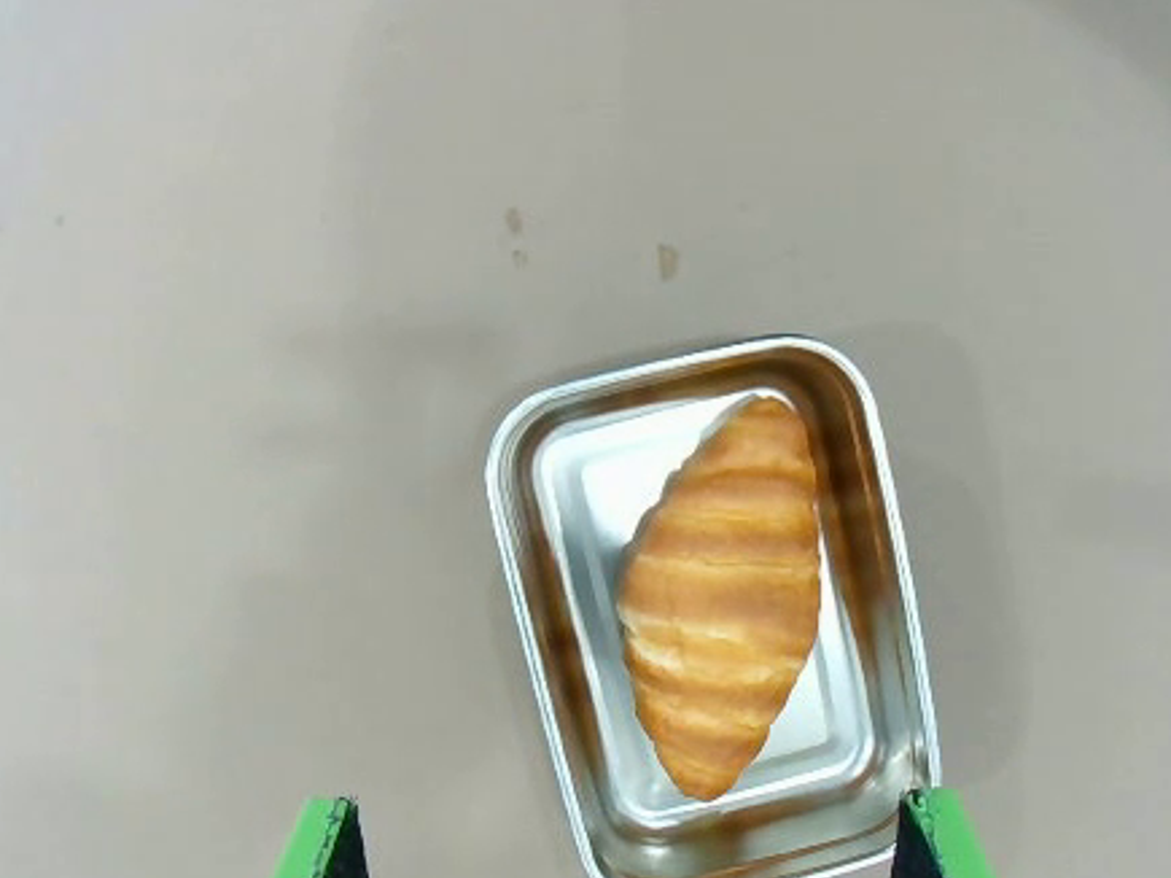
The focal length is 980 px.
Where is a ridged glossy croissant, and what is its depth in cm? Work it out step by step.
Position in the image: (720, 577)
Edges: (720, 426), (720, 793)
Size in pixels = 793 - 426 = 367 px
Physical size ≈ 13.1 cm
Distance from the camera = focal length * physical size / size in pixels = 980 * 13.1 / 367 = 35.0 cm
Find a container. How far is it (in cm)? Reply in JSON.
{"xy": [588, 451], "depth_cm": 35.5}
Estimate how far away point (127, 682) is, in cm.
36.8
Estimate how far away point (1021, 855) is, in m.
0.378
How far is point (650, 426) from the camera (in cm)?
35.4
